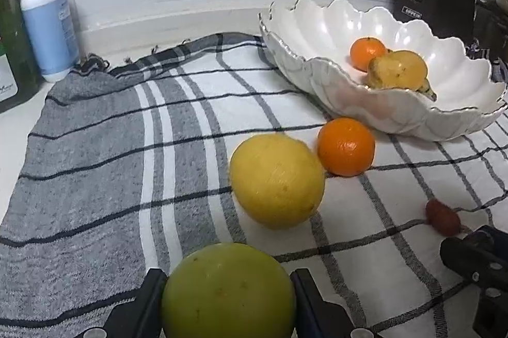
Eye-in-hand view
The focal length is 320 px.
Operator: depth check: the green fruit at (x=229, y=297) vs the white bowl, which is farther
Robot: The white bowl, it's more distant.
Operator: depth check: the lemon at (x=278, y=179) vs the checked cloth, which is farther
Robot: The checked cloth, it's more distant.
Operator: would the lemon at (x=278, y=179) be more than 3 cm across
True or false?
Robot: True.
